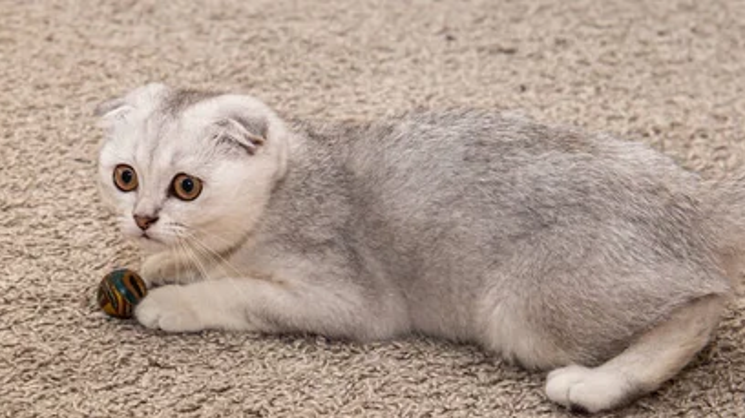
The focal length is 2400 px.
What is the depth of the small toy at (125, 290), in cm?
116.4
